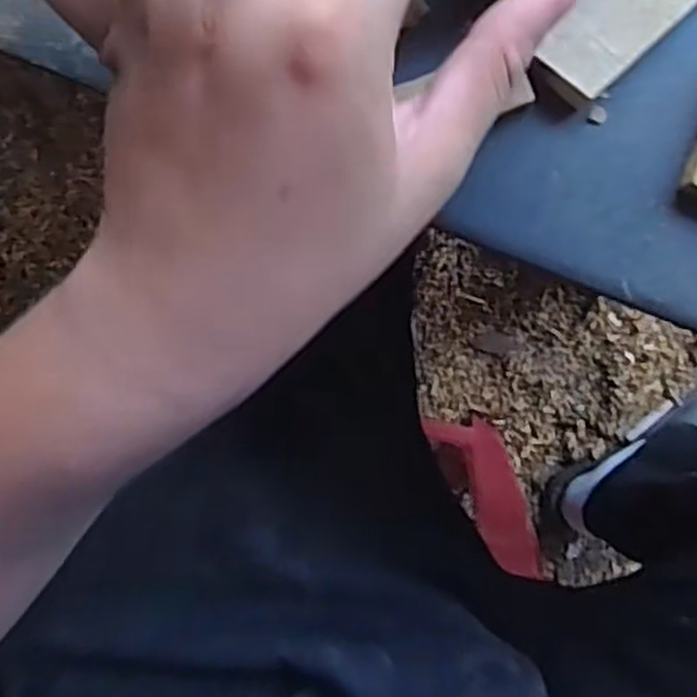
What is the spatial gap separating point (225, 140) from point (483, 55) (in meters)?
0.073

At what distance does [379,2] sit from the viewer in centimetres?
14.8

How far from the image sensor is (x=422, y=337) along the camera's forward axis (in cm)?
95.1

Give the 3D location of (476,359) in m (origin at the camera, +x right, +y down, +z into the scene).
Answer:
(0.160, 0.002, 0.952)

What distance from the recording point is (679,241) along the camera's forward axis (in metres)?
0.229

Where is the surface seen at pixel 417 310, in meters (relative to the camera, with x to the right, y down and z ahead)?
(0.087, -0.057, 0.941)

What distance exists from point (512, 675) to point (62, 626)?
20.5 centimetres

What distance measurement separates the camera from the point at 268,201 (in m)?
0.164

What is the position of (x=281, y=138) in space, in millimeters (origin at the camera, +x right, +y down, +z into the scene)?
(-14, -46, 156)

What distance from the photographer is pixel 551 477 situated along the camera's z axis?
963mm

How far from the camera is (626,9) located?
0.214 metres

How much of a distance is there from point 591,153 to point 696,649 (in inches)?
13.25

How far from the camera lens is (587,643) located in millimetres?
439

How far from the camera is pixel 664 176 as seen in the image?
22.7 centimetres

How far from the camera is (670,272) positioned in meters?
0.229

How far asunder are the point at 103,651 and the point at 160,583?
0.038m
